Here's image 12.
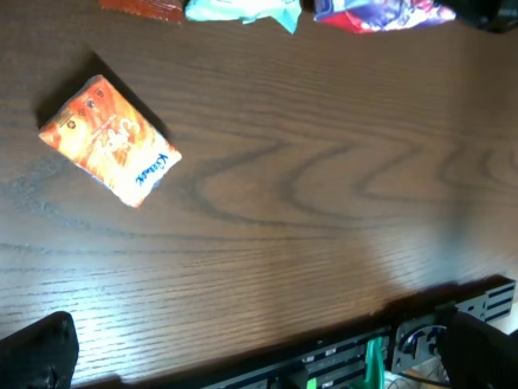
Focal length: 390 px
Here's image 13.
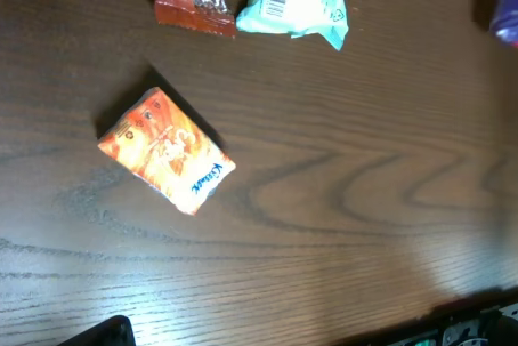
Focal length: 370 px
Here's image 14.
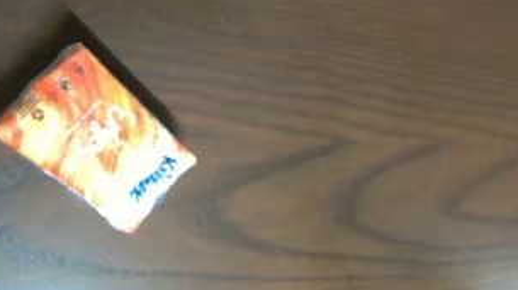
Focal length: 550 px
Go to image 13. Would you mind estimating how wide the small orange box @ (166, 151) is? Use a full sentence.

For the small orange box @ (166, 151), the width is 2 inches.

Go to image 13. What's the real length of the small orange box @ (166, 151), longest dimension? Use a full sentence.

At its longest, the small orange box @ (166, 151) measures roughly 3 inches.

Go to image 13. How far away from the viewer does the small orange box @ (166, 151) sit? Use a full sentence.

The small orange box @ (166, 151) is at a depth of 9 inches.

